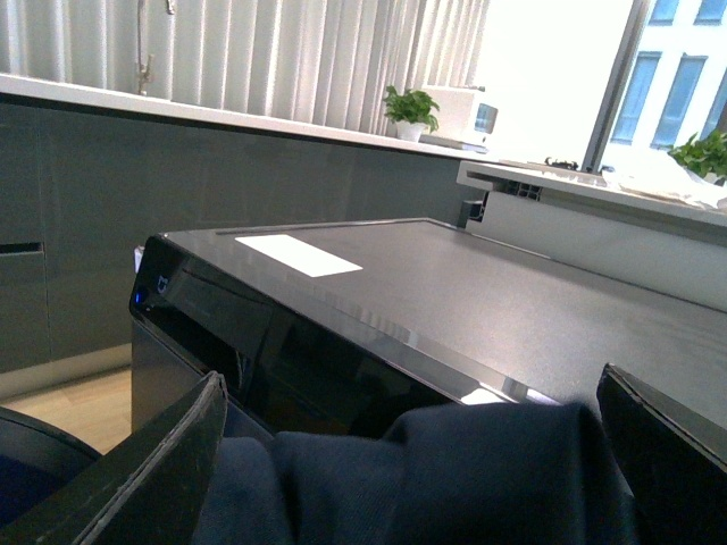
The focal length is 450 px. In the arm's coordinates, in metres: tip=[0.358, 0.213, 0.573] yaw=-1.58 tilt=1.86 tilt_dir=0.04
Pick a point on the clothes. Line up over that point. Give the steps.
Clothes: pixel (454, 476)
Going straight down, the gripper lands at: (368, 519)
Gap right in the picture ≈ 0.017 m
Gap up in the picture ≈ -0.001 m
Picture right, in the arm's axes = (cos(yaw), sin(yaw)) = (cos(-1.58), sin(-1.58)) = (-0.009, -1.000)
Picture up, in the arm's axes = (-sin(yaw), cos(yaw)) = (1.000, -0.009)
Move = gap right × picture right + gap up × picture up = 0.017 × (-0.009, -1.000) + (-0.001) × (1.000, -0.009) = (-0.001, -0.017) m
Goal = tip + move = (0.358, 0.213) + (-0.001, -0.017) = (0.357, 0.196) m
Length of the move = √((-0.001)² + (-0.017)²) = 0.017 m
Lined up already (within 0.02 m)? 0.017 < 0.02, so yes
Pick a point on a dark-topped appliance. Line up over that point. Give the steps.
Dark-topped appliance: pixel (477, 284)
Going straight down, the gripper lands at: (368, 519)
Gap right in the picture ≈ 0.134 m
Gap up in the picture ≈ 0.409 m
Picture right, in the arm's axes = (cos(yaw), sin(yaw)) = (cos(-1.58), sin(-1.58)) = (-0.009, -1.000)
Picture up, in the arm's axes = (-sin(yaw), cos(yaw)) = (1.000, -0.009)
Move = gap right × picture right + gap up × picture up = 0.134 × (-0.009, -1.000) + 0.409 × (1.000, -0.009) = (0.408, -0.138) m
Goal = tip + move = (0.358, 0.213) + (0.408, -0.138) = (0.766, 0.075) m
Length of the move = √(0.408² + (-0.138)²) = 0.431 m
Lined up already (within 0.02 m)? 0.431 ≥ 0.02, so no
